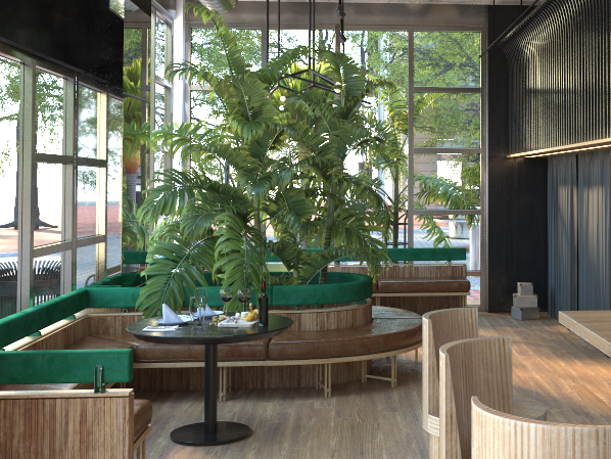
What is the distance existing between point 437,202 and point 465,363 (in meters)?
8.71

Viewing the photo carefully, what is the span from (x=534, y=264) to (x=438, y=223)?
137 centimetres

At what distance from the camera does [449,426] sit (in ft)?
10.3

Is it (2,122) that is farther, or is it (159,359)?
(159,359)

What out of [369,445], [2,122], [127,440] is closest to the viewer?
[127,440]

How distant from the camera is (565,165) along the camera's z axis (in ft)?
34.0

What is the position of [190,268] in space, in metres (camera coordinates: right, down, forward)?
(-0.94, 0.31, 7.80)

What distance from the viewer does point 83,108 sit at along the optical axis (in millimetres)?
7834

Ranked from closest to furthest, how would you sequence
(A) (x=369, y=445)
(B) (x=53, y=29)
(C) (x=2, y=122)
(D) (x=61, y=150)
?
(A) (x=369, y=445) < (C) (x=2, y=122) < (B) (x=53, y=29) < (D) (x=61, y=150)

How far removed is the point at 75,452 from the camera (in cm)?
491

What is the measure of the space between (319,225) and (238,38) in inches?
189

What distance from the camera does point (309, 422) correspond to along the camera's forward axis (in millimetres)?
6634

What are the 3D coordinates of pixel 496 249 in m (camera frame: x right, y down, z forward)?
(2.48, 0.28, 11.71)

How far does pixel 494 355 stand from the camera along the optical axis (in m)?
3.42

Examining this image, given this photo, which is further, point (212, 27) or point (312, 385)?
point (212, 27)

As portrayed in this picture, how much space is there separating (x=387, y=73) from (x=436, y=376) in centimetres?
842

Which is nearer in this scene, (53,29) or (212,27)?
(53,29)

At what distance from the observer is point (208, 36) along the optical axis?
1199 cm

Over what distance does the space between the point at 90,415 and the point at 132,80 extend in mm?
3943

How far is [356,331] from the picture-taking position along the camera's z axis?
761cm

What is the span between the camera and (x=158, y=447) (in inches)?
243

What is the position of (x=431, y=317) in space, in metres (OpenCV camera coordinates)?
(0.57, 0.39, 4.07)

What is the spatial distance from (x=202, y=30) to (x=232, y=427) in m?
6.84
